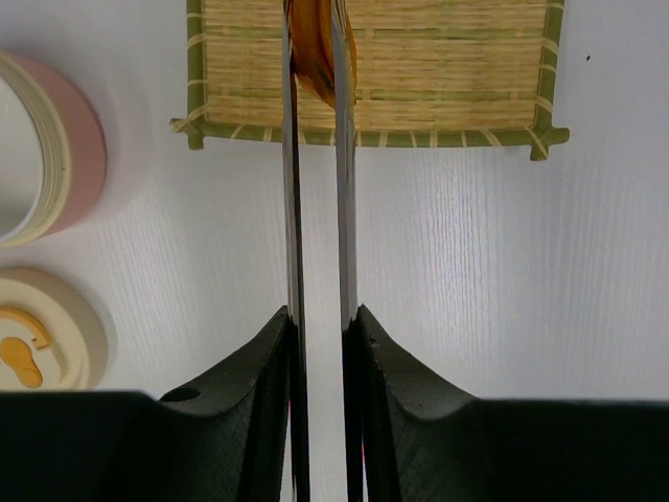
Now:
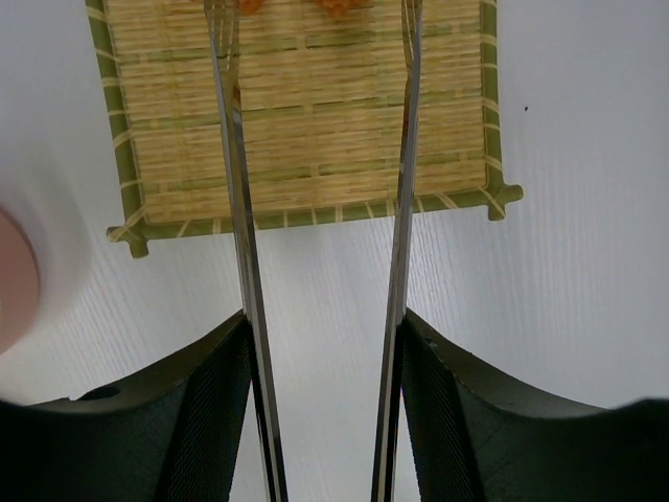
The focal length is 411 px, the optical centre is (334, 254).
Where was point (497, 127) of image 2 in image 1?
[553, 68]
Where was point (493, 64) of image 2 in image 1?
[560, 4]
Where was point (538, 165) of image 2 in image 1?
[592, 119]
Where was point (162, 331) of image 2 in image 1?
[204, 232]
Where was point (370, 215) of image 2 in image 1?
[413, 145]
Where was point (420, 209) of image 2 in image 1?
[463, 144]
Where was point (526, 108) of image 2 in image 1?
[588, 57]
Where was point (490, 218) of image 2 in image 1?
[532, 158]
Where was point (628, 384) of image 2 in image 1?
[655, 365]
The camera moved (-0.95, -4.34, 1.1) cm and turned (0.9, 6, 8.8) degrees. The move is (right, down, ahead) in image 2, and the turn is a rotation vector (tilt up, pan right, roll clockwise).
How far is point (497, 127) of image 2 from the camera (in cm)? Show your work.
In image 1: (553, 68)
Lens distortion: small
Corrected for the turn = (553, 68) rotated by (-0.9, -6, -8.8) degrees = (471, 57)
Shift in y = 57 − 127 = -70 px
Pixels from centre = 57 − 254 = -197 px
Depth = (focal length × move down − pixels from centre × move ahead) / shift = (411 × (-4.34) − (-197) × 1.1) / (-70) = (-1783.74 − (-216.7)) / (-70) = -1567.04 / (-70) = 22.4 cm
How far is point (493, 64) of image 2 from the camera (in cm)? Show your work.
In image 1: (560, 4)
Lens distortion: small
Corrected for the turn = (560, 4) rotated by (-0.9, -6, -8.8) degrees = (468, -3)
Shift in y = -3 − 64 = -67 px
Pixels from centre = -3 − 254 = -257 px
Depth = (focal length × move down − pixels from centre × move ahead) / shift = (411 × (-4.34) − (-257) × 1.1) / (-67) = (-1783.74 − (-282.7)) / (-67) = -1501.04 / (-67) = 22.4 cm
